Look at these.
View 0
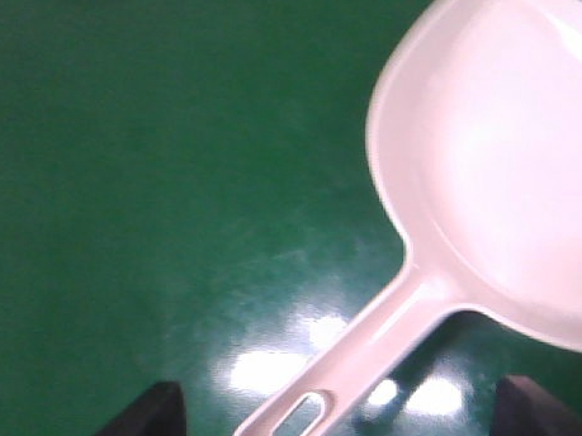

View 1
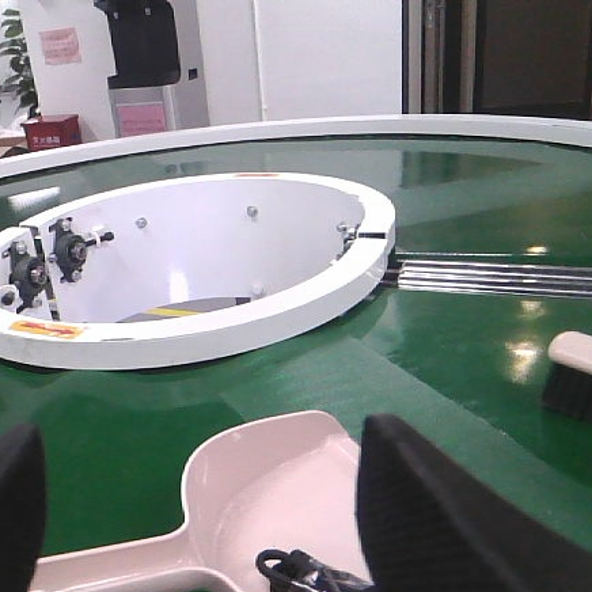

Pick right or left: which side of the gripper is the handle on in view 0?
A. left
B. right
B
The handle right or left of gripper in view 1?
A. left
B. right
A
